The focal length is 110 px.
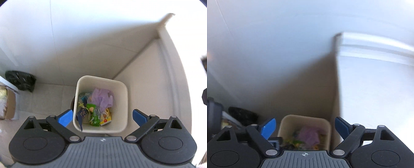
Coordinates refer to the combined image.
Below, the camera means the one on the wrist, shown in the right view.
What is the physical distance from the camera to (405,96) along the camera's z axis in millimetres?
195

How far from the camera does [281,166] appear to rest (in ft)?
0.145

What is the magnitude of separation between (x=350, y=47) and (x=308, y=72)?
0.205 meters

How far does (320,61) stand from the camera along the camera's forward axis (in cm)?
39.9

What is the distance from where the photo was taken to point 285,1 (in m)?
0.244

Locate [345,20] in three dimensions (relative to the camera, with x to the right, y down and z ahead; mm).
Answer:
(96, -175, 270)

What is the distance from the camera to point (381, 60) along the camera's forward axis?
26.4 cm

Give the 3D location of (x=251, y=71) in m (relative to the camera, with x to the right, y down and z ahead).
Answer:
(-0.272, -0.064, 0.485)

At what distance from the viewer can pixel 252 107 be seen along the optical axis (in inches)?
32.28

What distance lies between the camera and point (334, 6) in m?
0.244

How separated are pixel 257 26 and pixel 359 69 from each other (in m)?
0.320

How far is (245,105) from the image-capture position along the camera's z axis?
31.86 inches

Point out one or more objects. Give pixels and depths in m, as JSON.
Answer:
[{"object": "purple glove", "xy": [308, 135], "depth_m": 0.526}, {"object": "bin", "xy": [287, 123], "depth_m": 0.539}]

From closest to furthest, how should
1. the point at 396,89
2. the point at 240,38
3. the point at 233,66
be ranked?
the point at 396,89
the point at 240,38
the point at 233,66

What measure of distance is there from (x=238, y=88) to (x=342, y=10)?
27.01 inches

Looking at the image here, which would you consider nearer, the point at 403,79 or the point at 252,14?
the point at 403,79

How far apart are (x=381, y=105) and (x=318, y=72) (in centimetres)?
28.9

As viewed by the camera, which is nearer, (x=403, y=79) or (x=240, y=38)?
(x=403, y=79)
